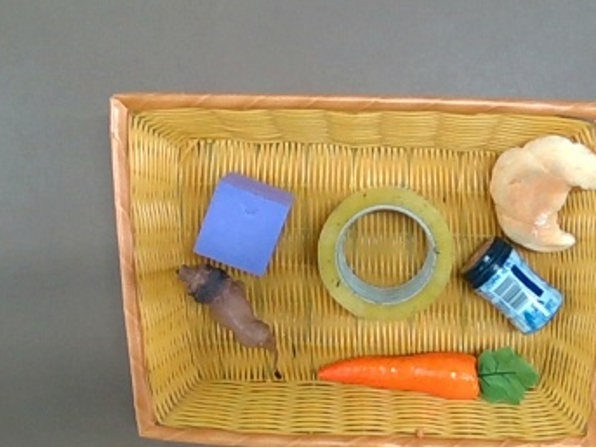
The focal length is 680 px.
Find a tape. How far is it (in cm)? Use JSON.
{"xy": [369, 301], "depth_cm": 56.0}
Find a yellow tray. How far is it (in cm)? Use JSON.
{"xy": [204, 388], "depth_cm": 60.4}
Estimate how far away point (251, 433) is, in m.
0.564
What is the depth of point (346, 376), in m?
0.599
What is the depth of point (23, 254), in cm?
60.2
